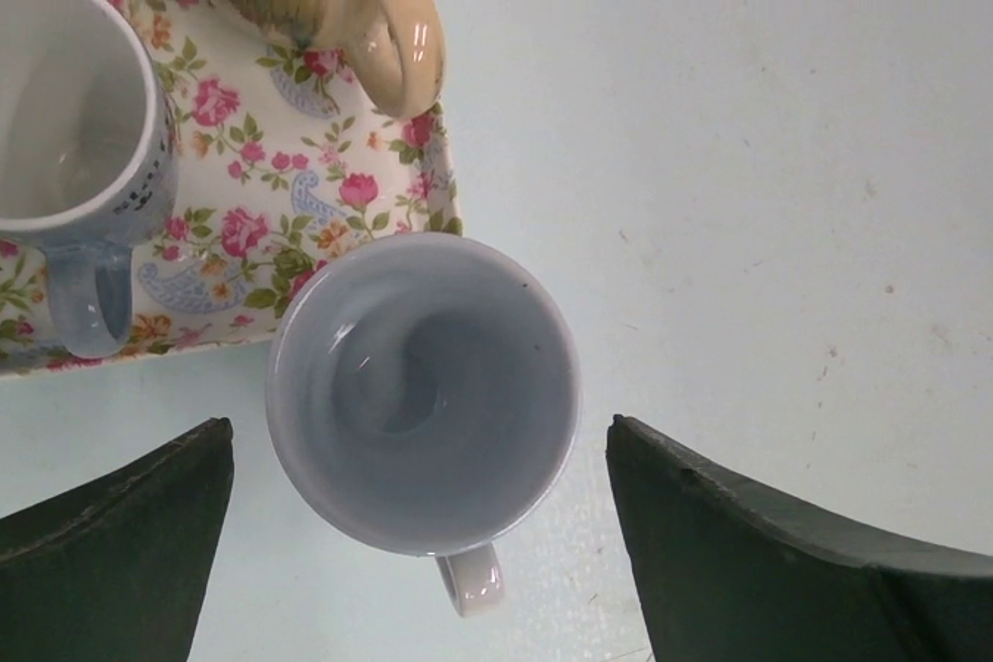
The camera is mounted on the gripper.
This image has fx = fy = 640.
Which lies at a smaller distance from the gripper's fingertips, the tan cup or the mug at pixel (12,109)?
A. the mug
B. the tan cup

B

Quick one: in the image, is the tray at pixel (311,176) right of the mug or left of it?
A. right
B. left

A

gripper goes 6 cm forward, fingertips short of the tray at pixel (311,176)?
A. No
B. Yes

B

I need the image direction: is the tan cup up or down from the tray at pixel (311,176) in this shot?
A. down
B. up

B

